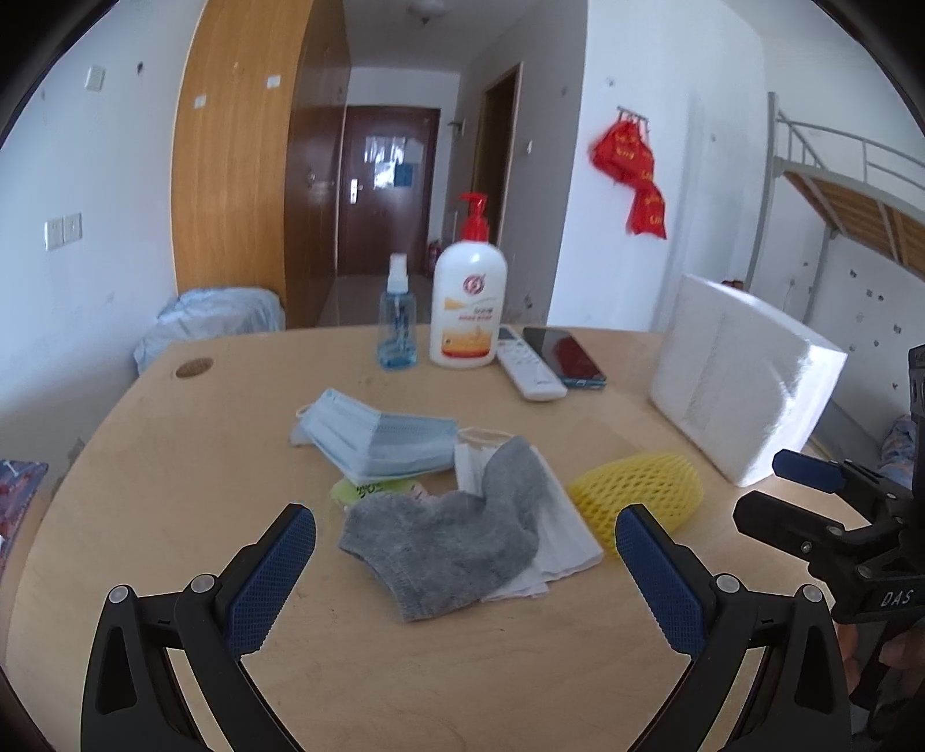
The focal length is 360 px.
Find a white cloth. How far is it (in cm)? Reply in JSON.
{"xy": [570, 549], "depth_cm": 20.9}
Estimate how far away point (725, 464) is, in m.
0.28
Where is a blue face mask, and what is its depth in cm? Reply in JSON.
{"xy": [370, 445], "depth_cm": 21.5}
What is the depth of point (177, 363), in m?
0.37
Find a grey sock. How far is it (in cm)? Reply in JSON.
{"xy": [448, 552], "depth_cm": 18.5}
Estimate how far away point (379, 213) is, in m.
3.46
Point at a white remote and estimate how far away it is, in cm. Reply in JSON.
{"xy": [535, 379], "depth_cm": 37.5}
